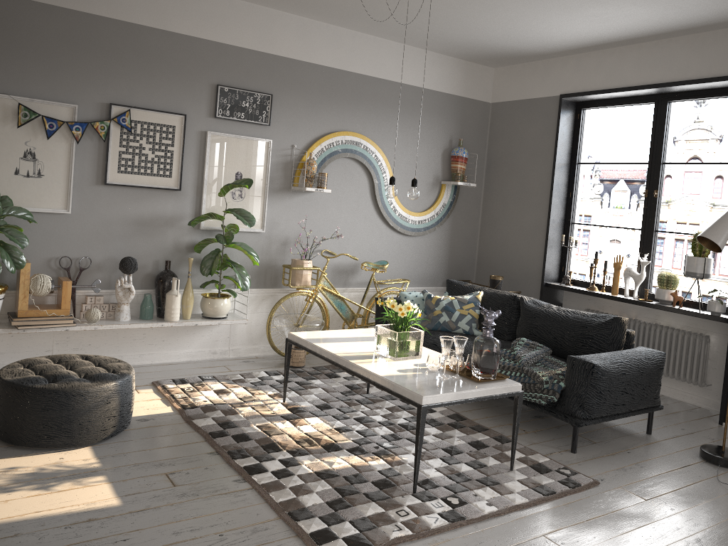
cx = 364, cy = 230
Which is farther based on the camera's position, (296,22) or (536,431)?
(296,22)

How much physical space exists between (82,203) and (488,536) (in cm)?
358

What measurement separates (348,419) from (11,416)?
1936 mm

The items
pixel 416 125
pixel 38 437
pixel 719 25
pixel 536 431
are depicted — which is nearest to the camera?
pixel 38 437

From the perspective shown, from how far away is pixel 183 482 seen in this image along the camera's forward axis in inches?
120

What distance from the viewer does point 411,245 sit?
642 cm

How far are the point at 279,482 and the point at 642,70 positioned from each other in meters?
4.49

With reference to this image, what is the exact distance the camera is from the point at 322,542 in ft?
8.50

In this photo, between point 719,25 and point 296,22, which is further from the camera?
point 296,22

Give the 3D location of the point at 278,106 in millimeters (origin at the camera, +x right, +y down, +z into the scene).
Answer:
(-744, -1075, 5463)

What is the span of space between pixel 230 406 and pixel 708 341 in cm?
377

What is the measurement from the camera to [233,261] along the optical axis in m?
5.09

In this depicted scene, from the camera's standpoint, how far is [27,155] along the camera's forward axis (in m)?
4.40

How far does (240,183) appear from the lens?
16.0ft

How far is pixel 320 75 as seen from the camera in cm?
567

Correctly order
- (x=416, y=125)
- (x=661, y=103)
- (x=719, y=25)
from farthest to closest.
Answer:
(x=416, y=125) → (x=661, y=103) → (x=719, y=25)

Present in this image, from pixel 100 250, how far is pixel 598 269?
40.3 metres

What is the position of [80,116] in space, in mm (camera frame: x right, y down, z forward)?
(-2067, -830, 4590)

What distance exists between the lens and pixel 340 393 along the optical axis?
182 inches

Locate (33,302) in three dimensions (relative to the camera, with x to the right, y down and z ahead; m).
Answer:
(-2.38, 0.52, 4.52)

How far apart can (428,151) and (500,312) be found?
318 cm

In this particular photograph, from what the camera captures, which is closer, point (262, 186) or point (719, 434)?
point (719, 434)

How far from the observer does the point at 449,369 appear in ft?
11.7
